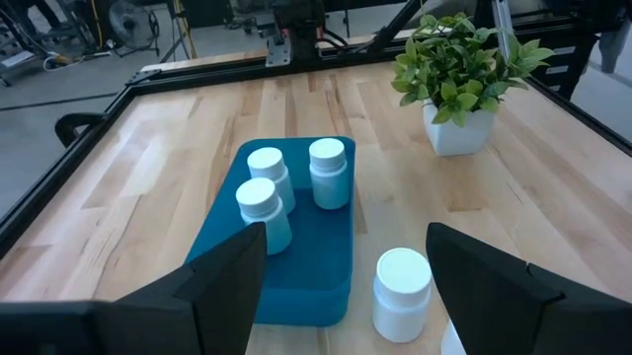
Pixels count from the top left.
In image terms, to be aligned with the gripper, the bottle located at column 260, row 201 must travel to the right.
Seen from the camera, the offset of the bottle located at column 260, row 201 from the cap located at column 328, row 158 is 2.4 inches left, 1.6 inches down and 1.6 inches back.
